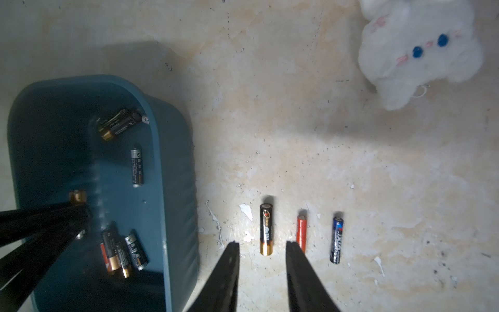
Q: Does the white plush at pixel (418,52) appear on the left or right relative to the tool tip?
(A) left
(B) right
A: B
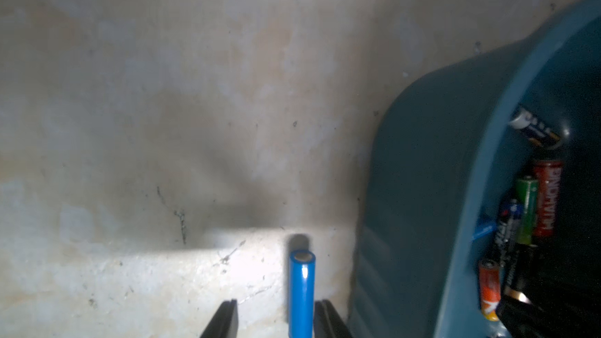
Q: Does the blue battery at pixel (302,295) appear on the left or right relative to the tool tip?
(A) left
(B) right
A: B
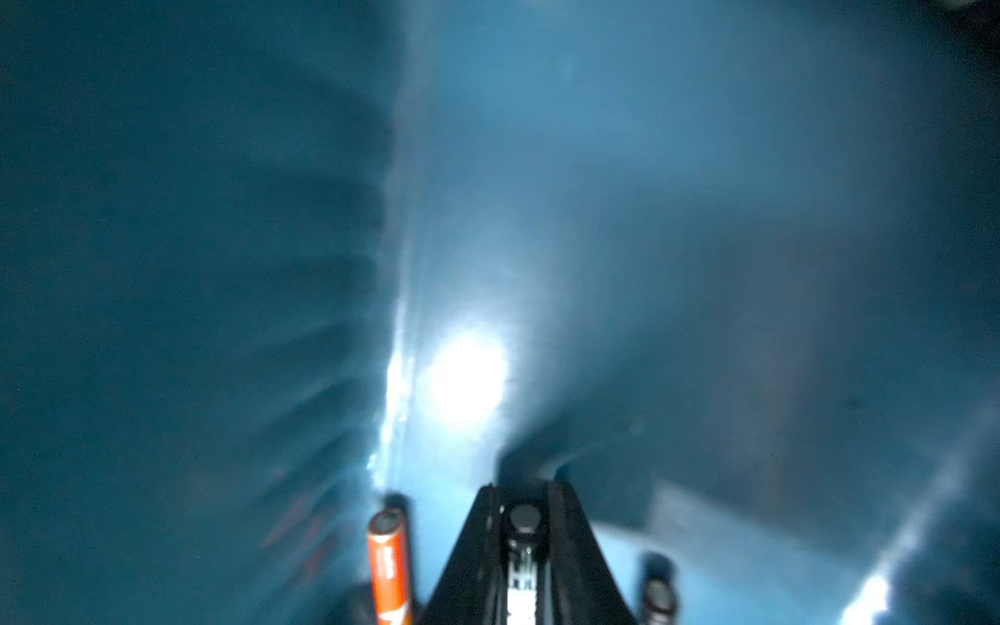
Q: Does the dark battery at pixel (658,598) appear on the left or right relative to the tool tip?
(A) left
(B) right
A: B
